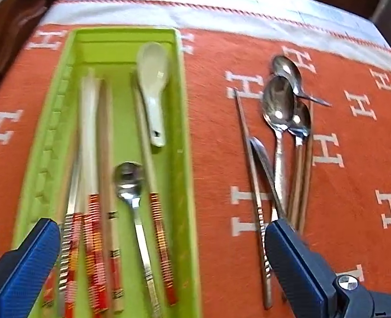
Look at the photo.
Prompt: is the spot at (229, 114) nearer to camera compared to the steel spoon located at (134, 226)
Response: no

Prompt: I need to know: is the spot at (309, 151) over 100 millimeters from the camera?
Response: yes

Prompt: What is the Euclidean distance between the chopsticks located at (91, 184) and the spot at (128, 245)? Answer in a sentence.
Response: A straight line from the chopsticks located at (91, 184) to the spot at (128, 245) would be 5.9 centimeters long.

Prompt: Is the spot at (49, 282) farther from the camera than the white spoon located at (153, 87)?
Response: no

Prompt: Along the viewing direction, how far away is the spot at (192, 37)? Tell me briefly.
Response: The spot at (192, 37) is at a depth of 35.5 centimeters.

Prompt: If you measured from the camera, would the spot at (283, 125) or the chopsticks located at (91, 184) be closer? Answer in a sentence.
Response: Between the spot at (283, 125) and the chopsticks located at (91, 184), the one closer to the camera is the chopsticks located at (91, 184).

